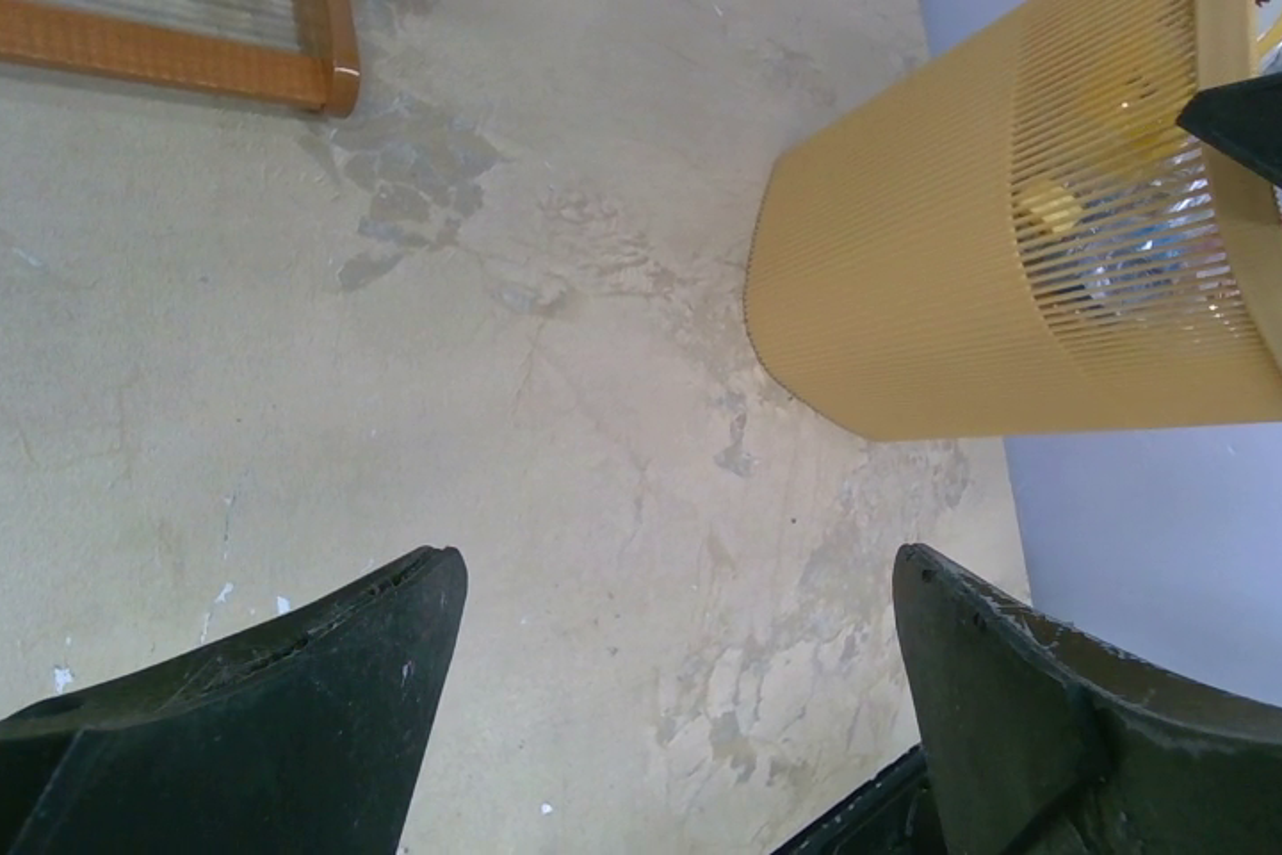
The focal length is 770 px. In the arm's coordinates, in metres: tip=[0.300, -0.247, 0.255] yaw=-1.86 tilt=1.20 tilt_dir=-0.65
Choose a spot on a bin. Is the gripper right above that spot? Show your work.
Bin: at (1031, 275)
Going straight down, the gripper lands at: (317, 582)
Offset right in the picture ~ 0.245 m
Offset up in the picture ~ 0.145 m
Picture right, in the arm's axes = (cos(yaw), sin(yaw)) = (cos(-1.86), sin(-1.86)) = (-0.285, -0.958)
Picture up, in the arm's axes = (-sin(yaw), cos(yaw)) = (0.958, -0.285)
Move = offset right * picture right + offset up * picture up = 0.245 * (-0.285, -0.958) + 0.145 * (0.958, -0.285) = (0.069, -0.276) m
New position = tip + move = (0.300, -0.247) + (0.069, -0.276) = (0.369, -0.523) m
Length of the move = sqrt(0.069**2 + (-0.276)**2) = 0.284 m
Lined up (within 0.02 m)? 0.284 >= 0.02, so no
